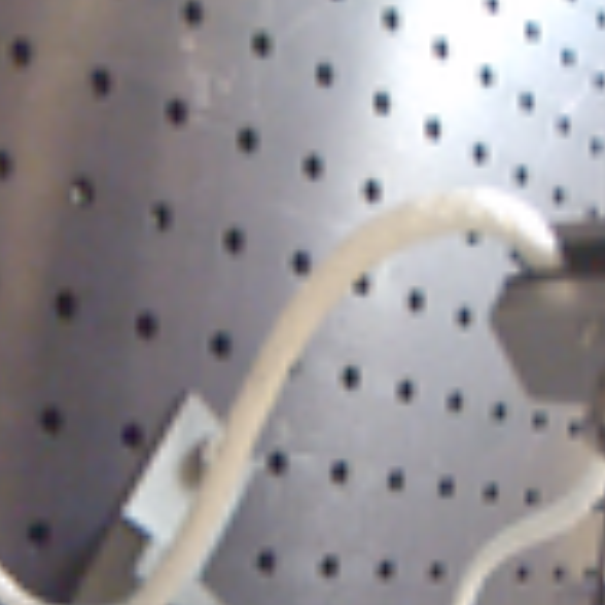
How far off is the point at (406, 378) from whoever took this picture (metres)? 0.267 metres
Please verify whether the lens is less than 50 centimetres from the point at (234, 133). yes
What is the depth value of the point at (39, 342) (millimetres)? 201 millimetres
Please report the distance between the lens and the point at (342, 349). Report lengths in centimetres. 25.3 centimetres
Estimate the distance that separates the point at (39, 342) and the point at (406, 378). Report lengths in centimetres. 12.9 centimetres
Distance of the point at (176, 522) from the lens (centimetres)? 21.9 centimetres
